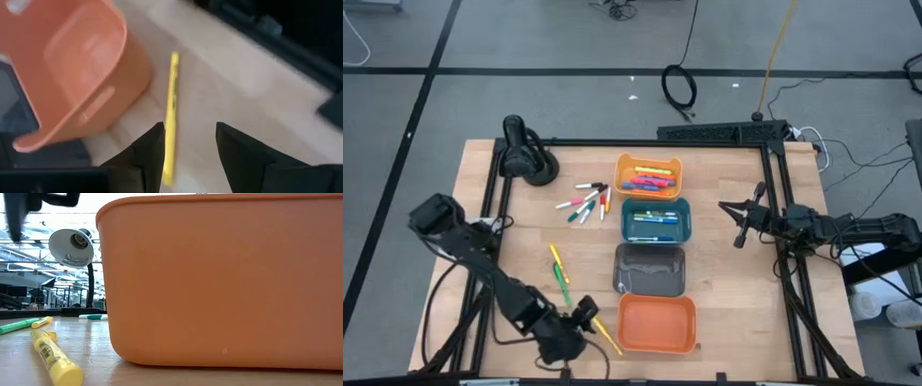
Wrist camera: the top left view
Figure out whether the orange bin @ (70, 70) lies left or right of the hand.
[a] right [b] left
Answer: [b] left
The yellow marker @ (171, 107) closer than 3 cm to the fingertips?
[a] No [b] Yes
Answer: [a] No
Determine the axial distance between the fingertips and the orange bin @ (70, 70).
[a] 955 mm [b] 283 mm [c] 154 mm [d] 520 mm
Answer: [c] 154 mm
